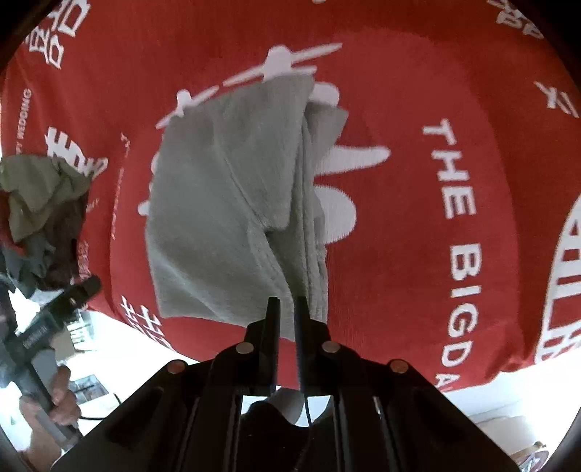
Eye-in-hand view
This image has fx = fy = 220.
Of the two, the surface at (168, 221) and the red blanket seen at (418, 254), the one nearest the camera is the red blanket seen at (418, 254).
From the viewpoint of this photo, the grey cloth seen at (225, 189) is 18.3 centimeters away.
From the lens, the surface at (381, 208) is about 18.2 centimeters away.
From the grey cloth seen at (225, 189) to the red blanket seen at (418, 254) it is 17.5 centimeters.
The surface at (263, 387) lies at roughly 6.9 centimeters from the camera.
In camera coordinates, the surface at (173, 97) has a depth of 32.8 centimeters.
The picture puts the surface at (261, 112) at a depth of 17.2 centimeters.
